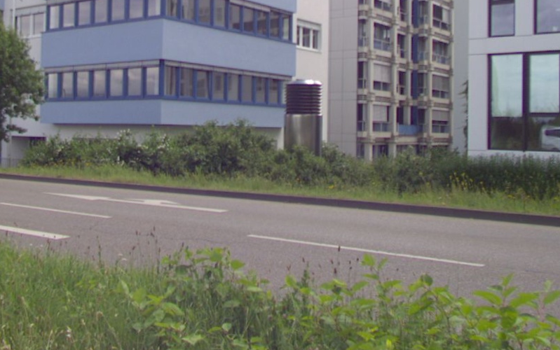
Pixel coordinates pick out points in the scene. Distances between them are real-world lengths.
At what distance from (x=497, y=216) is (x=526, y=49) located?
12.9 m

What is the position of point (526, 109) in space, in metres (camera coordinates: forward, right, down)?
(22.59, 7.47, -2.00)

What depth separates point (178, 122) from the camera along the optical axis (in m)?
32.5

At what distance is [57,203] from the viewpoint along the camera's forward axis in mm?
12578

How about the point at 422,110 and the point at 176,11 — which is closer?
the point at 176,11

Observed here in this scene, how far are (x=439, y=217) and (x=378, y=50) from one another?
54048 mm

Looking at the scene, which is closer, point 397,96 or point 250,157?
point 250,157

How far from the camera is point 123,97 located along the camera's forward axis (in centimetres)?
3298

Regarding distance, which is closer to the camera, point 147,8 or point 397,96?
point 147,8

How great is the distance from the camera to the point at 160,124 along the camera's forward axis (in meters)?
31.5

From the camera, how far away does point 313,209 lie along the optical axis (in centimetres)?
1204

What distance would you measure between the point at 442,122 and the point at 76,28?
50970 mm

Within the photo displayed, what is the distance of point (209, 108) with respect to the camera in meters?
34.3

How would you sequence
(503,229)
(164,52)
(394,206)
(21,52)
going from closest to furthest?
(503,229) < (394,206) < (21,52) < (164,52)

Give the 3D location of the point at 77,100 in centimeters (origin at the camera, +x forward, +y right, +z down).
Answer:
(3481, -1041, -368)

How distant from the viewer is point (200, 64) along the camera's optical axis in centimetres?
3354

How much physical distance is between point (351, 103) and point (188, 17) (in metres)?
26.0

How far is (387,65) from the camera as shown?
63712 millimetres

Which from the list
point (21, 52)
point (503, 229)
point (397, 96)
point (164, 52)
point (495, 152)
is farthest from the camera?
point (397, 96)

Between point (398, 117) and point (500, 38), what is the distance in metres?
52.5

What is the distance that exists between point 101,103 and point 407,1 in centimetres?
4402

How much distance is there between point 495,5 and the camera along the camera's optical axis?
75.5 feet

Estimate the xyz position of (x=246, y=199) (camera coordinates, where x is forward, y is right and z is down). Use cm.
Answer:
(1356, -67, 46)
